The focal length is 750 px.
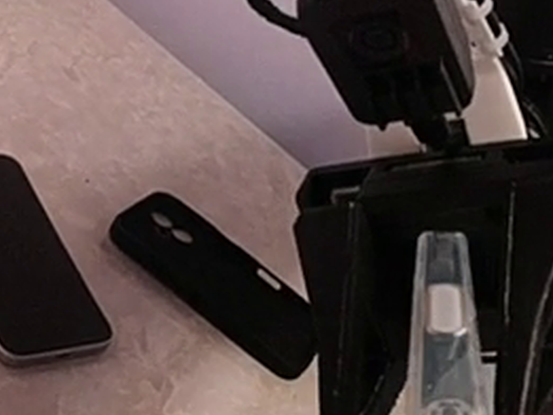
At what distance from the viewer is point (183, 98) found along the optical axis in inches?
27.10

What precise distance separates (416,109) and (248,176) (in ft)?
1.457

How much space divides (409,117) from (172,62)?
0.573 m

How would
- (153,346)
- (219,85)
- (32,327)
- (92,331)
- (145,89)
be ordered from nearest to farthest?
(32,327), (92,331), (153,346), (145,89), (219,85)

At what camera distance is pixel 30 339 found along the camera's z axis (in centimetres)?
34.6

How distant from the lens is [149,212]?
491 millimetres

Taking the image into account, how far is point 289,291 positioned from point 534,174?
0.320 meters

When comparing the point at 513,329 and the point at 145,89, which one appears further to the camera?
the point at 145,89

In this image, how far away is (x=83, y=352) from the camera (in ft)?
1.199

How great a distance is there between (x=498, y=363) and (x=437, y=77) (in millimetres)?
74

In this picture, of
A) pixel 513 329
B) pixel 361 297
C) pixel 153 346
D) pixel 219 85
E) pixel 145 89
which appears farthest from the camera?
pixel 219 85

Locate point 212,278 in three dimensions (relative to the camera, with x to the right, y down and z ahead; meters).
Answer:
(-0.040, 0.044, 0.472)

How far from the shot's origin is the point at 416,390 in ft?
0.315

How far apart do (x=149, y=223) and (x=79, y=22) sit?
0.296 metres

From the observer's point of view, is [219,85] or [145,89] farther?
[219,85]

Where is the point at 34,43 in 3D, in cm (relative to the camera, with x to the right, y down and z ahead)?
(-20.6, -13.8, 60.3)

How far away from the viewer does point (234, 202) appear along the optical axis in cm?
58.9

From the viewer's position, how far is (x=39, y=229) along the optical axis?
411 millimetres

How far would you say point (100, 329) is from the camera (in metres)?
0.379

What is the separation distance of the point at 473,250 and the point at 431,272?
0.076 metres

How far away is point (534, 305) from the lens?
177 millimetres

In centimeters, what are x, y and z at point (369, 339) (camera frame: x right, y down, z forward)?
(2.5, 3.5, 19.7)
